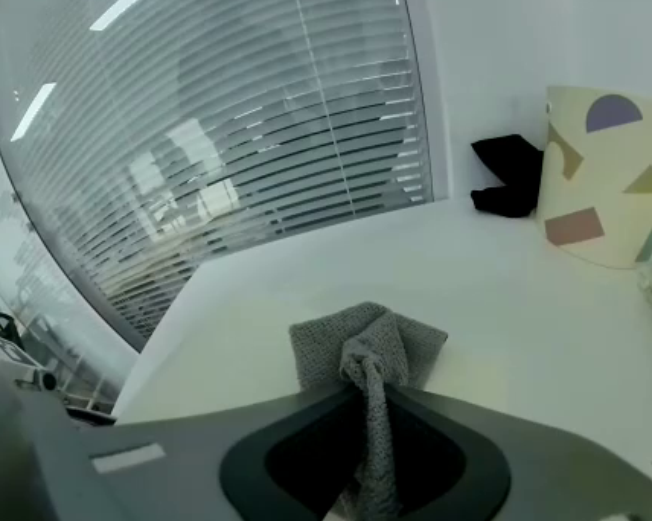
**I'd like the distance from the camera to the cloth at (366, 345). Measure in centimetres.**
11.0

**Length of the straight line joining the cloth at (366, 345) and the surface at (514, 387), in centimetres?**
11.9

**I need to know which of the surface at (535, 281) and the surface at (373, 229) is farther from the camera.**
surface at (373, 229)

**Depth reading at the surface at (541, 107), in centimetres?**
24.0

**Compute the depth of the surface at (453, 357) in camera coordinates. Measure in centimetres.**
15.4

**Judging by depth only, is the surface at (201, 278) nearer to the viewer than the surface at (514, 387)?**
No

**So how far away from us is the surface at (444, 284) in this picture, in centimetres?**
22.0

